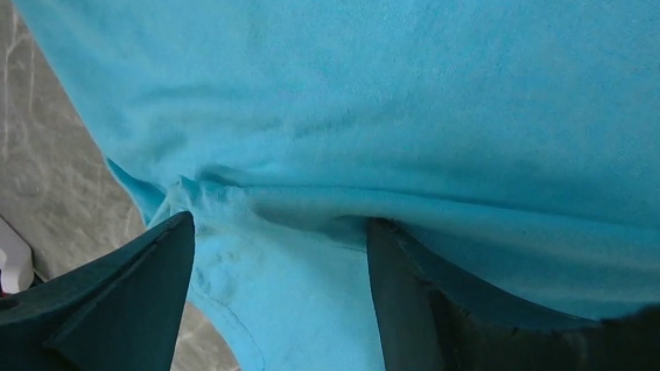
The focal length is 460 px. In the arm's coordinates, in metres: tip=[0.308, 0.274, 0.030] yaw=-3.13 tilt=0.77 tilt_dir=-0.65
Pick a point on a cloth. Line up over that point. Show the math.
Cloth: pixel (293, 64)
Spot straight below the gripper: (302, 208)
Error right in the image ~ -0.008 m
Error up in the image ~ 0.047 m
Image right, in the arm's axes = (cos(yaw), sin(yaw)) = (cos(-3.13), sin(-3.13)) = (-1.000, -0.012)
Image up, in the arm's axes = (-sin(yaw), cos(yaw)) = (0.012, -1.000)
Move = error right * image right + error up * image up = -0.008 * (-1.000, -0.012) + 0.047 * (0.012, -1.000) = (0.009, -0.047) m
Goal = tip + move = (0.308, 0.274) + (0.009, -0.047) = (0.317, 0.227) m
Length of the move = sqrt(0.009**2 + (-0.047)**2) = 0.048 m
Lined up before moving (within 0.02 m)? 0.048 >= 0.02, so no
